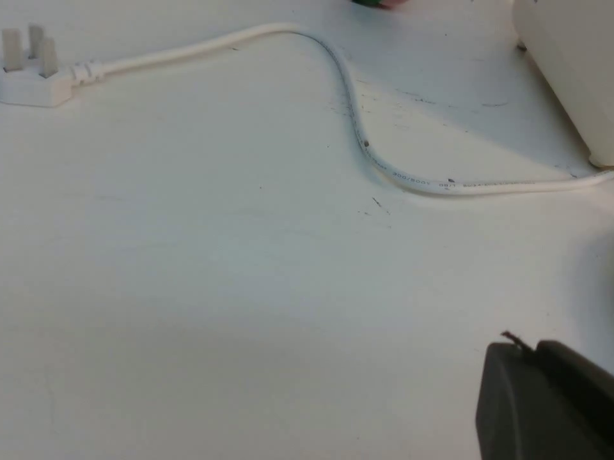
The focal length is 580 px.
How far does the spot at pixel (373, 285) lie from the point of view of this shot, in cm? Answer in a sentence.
The spot at pixel (373, 285) lies at roughly 26.1 centimetres from the camera.

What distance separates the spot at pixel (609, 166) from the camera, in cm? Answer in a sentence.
The spot at pixel (609, 166) is at a depth of 39.0 centimetres.

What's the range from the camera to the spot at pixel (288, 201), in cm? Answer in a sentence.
In camera coordinates, the spot at pixel (288, 201) has a depth of 28.0 centimetres.

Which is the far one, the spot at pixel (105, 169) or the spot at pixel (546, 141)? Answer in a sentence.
Out of the spot at pixel (105, 169) and the spot at pixel (546, 141), the one further from the camera is the spot at pixel (546, 141).

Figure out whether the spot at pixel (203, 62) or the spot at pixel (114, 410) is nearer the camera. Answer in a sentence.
Comparing the spot at pixel (114, 410) with the spot at pixel (203, 62), the nearer to the camera is the spot at pixel (114, 410).

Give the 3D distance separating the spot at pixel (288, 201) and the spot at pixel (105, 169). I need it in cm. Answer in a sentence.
The real-world distance between the spot at pixel (288, 201) and the spot at pixel (105, 169) is approximately 8.4 centimetres.

